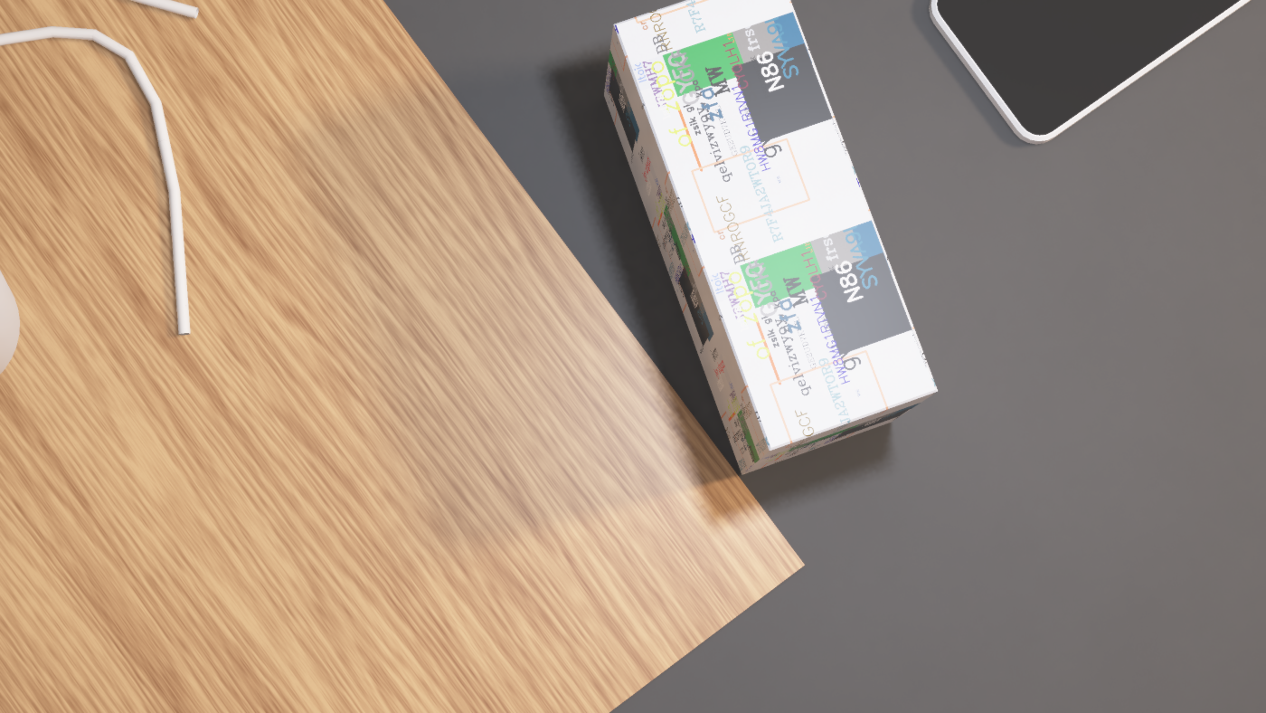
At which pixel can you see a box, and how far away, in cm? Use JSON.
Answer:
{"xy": [762, 226], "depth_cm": 75.0}

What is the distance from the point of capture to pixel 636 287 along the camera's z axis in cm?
84.4

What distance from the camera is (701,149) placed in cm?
75.3

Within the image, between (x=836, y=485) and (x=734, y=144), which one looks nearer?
(x=734, y=144)

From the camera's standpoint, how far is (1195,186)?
0.861 metres

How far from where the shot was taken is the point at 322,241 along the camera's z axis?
83.8 cm

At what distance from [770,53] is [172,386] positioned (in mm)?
270

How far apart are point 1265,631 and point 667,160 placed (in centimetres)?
31.1

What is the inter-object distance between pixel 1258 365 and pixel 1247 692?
0.431ft

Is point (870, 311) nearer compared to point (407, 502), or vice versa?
point (870, 311)

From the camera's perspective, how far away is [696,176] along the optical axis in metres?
0.752

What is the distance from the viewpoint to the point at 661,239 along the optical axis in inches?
32.70

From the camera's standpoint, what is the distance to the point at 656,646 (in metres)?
0.822

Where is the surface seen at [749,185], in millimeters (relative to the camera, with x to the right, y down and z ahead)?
(42, -61, 752)

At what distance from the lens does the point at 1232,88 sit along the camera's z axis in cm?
86.8

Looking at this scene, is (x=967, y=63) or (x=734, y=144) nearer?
(x=734, y=144)

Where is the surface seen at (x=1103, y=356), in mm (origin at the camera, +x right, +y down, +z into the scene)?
(190, 0, 849)

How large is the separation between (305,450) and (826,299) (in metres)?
0.220
